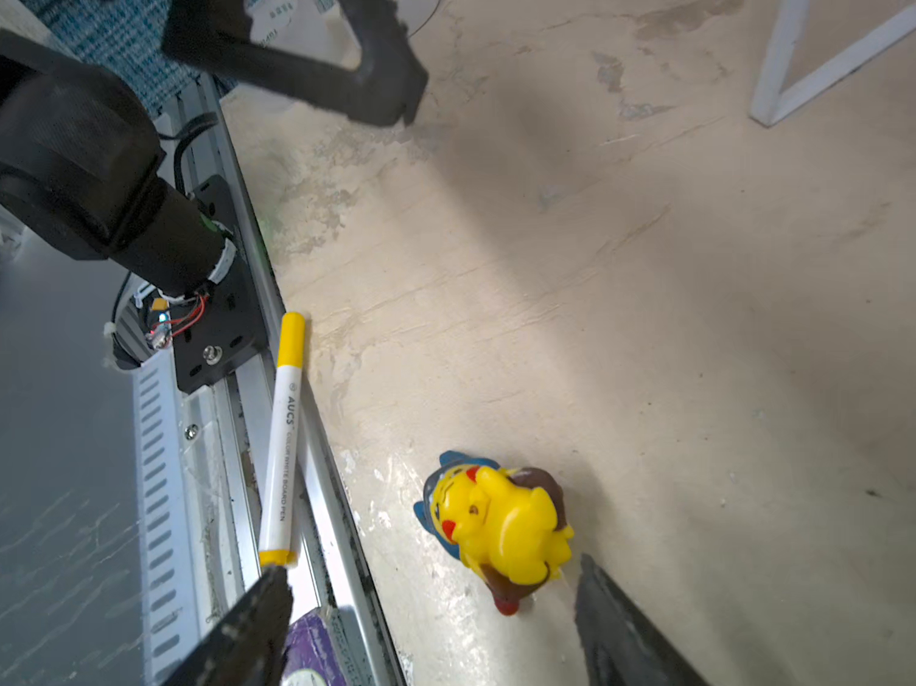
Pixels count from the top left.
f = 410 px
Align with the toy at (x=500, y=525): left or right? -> right
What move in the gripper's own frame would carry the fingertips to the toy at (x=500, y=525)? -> right 2.4cm, then down 2.3cm, then forward 3.9cm
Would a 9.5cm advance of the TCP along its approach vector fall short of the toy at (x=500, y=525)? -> no
